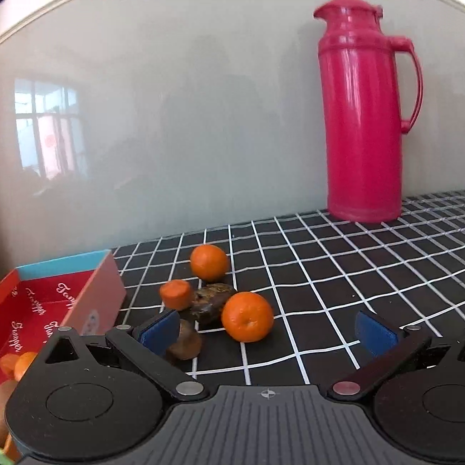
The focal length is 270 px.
- Which side edge of the frame is the tall pink thermos jug closest to: left or right?
- Right.
- Counting pixel columns from the left edge, does the tall pink thermos jug sit in a lower-numbered column than the tangerine seen at (247, 320)?
- No.
- Suppose the picture is drawn on a screen starting at its bottom row. Which shows up first, the tangerine seen at (247, 320) or the tall pink thermos jug?
- The tangerine.
- Assuming identical actual sizes, which would cover more pixels: the tangerine seen at (247, 320) or the tall pink thermos jug?
- The tangerine.
- Starting at the camera, which would the arm touch after the longer straight move, the tangerine seen at (247, 320) or the tall pink thermos jug?
- The tall pink thermos jug.
